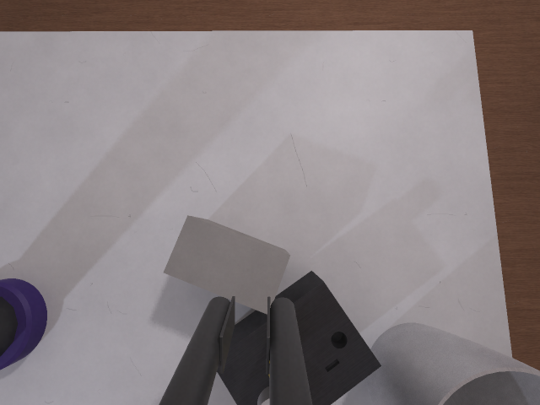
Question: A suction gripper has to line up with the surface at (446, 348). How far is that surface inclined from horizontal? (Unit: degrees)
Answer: ~86°

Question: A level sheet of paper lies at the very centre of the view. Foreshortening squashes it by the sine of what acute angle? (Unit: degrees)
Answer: ~83°

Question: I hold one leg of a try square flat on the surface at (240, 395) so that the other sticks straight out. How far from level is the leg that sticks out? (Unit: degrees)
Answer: ~90°

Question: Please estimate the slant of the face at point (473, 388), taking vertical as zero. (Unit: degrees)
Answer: ~10°

